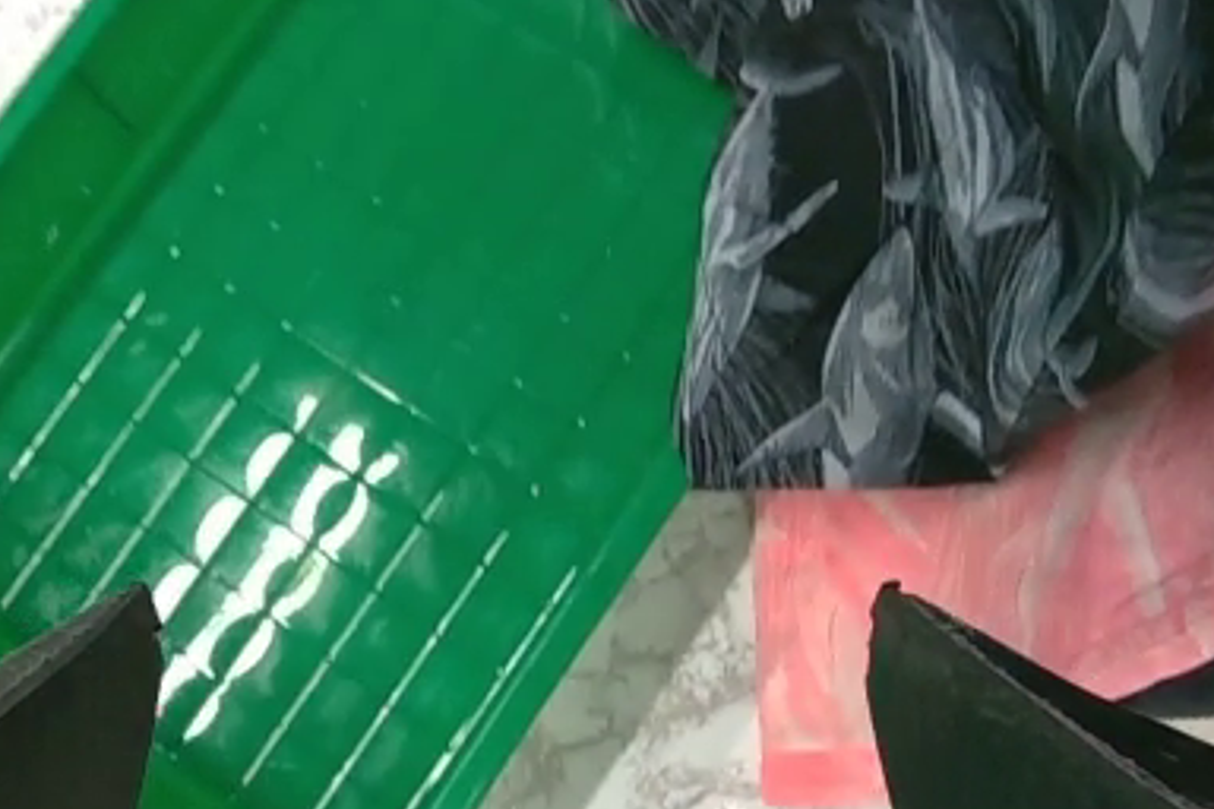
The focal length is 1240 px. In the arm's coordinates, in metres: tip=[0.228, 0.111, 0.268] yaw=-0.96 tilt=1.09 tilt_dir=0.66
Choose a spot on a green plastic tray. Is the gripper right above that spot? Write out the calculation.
Green plastic tray: pixel (286, 323)
Where the gripper would land: (597, 694)
Offset right in the image ≈ -0.105 m
Offset up in the image ≈ 0.127 m
Image right, in the arm's axes = (cos(yaw), sin(yaw)) = (cos(-0.96), sin(-0.96)) = (0.574, -0.819)
Image up, in the arm's axes = (-sin(yaw), cos(yaw)) = (0.819, 0.574)
Move = offset right × image right + offset up × image up = -0.105 × (0.574, -0.819) + 0.127 × (0.819, 0.574) = (0.044, 0.159) m
New position = tip + move = (0.228, 0.111) + (0.044, 0.159) = (0.272, 0.270) m
Distance to move = √(0.044² + 0.159²) = 0.165 m
Lined up (within 0.02 m)? 0.165 ≥ 0.02, so no
